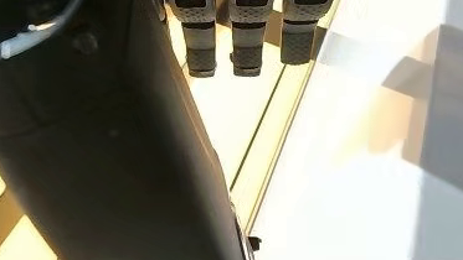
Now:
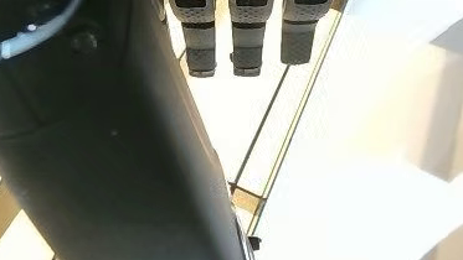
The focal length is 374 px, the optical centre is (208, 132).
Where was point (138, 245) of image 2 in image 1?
on the gripper
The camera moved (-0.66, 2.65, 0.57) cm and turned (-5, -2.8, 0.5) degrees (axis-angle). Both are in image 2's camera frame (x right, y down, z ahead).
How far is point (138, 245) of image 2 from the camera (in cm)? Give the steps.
Same point in image 1: it moves with the camera, so can't triangulate
Depth by eye ~ 7.0 cm
